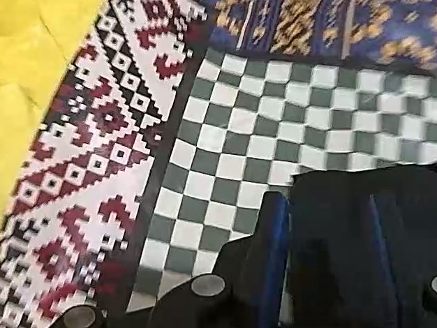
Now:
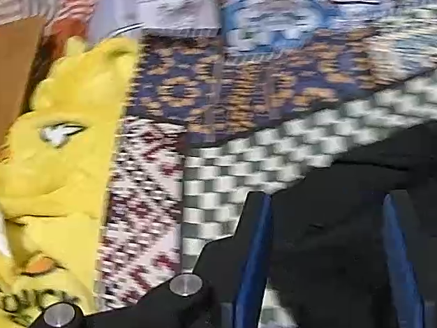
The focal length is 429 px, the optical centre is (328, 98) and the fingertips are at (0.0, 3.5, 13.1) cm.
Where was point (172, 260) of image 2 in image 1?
[128, 213]
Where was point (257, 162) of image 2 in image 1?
[299, 107]
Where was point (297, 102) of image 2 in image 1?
[381, 48]
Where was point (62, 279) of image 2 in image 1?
out of view
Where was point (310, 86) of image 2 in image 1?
[404, 35]
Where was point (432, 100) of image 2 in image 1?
out of view
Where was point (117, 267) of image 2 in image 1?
[42, 198]
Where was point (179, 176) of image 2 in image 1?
[175, 82]
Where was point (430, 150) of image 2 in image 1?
out of view
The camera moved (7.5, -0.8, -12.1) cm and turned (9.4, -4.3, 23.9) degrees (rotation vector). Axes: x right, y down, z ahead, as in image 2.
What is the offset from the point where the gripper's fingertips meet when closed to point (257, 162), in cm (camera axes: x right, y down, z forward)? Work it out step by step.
In image 1: (299, 107)
Lens distortion: small
With the camera's turn undone = (299, 107) rotated by (-9.4, 4.3, -23.9) degrees = (351, 181)
Parallax in x = 351 − 257 = 94 px
Pixels from centre = 351 − 328 = 23 px
Depth = (focal length × move right − pixels from centre × move ahead) ÷ parallax = (429 × 7.5 − 23 × (-12.1)) ÷ 94 = (3217.5 − (-278.3)) ÷ 94 = 3495.8 ÷ 94 = 37.2 cm
Right of the camera = (x − centre x) × depth ÷ focal length = (257 − 328) × 37.2 ÷ 429 = -6.2 cm
Down from the camera = (y − centre y) × depth ÷ focal length = (162 − 98) × 37.2 ÷ 429 = 5.5 cm
From the fingertips = (right, down, depth) − fingertips = (-6.2, 5.5, 37.2) − (0.0, 3.5, 13.1) = (-6.2, 2.0, 24.1) cm
Between the fingers? no
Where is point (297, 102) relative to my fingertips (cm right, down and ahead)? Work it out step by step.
In image 1: (381, 48)
Lens distortion: small
With the camera's turn undone = (381, 48) rotated by (-9.4, 4.3, -23.9) degrees = (402, 93)
Parallax in x = 402 − 297 = 105 px
Pixels from centre = 402 − 328 = 74 px
Depth = (focal length × move right − pixels from centre × move ahead) ÷ parallax = (429 × 7.5 − 74 × (-12.1)) ÷ 105 = (3217.5 − (-895.4)) ÷ 105 = 4112.9 ÷ 105 = 39.2 cm
Right of the camera = (x − centre x) × depth ÷ focal length = (297 − 328) × 39.2 ÷ 429 = -2.8 cm
Down from the camera = (y − centre y) × depth ÷ focal length = (102 − 98) × 39.2 ÷ 429 = 0.4 cm
From the fingertips = (right, down, depth) − fingertips = (-2.8, 0.4, 39.2) − (0.0, 3.5, 13.1) = (-2.8, -3.1, 26.1) cm
Between the fingers? no
